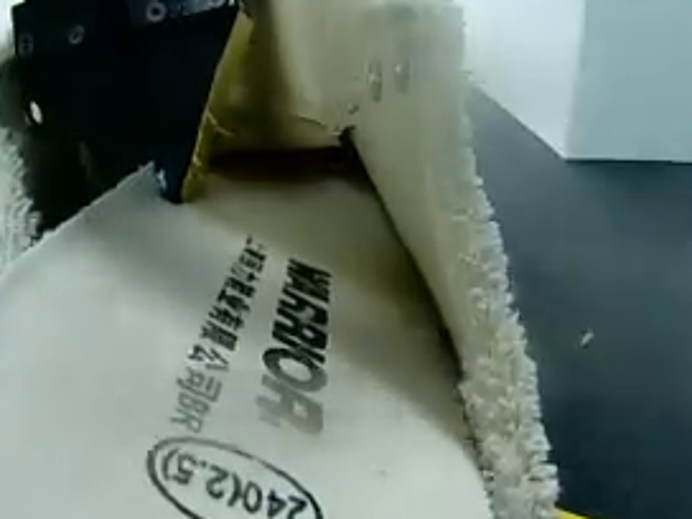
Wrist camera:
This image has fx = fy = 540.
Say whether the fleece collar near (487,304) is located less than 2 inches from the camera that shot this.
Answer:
no
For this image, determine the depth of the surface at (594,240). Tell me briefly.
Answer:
Approximately 8.4 inches.
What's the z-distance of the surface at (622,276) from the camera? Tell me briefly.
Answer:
I'd say 7.5 inches.
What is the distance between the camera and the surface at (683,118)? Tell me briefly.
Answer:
Estimated at 10.7 inches.
